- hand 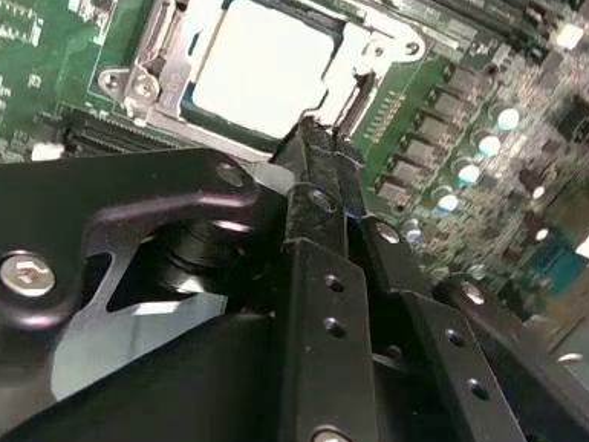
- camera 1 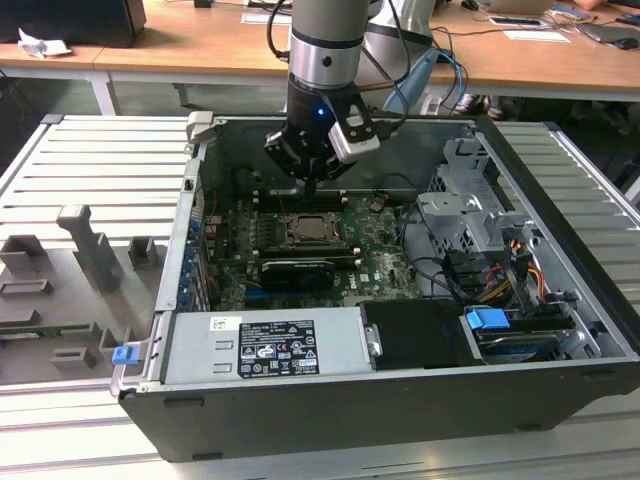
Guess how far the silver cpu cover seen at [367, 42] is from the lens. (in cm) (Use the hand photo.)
20.7

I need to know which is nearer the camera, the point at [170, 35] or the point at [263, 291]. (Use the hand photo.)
point at [263, 291]

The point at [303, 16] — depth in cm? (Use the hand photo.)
20.4

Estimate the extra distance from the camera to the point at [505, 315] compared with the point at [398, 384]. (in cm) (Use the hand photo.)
2.8

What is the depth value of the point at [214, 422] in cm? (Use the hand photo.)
6.9

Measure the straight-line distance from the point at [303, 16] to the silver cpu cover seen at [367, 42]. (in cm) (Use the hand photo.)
2.4

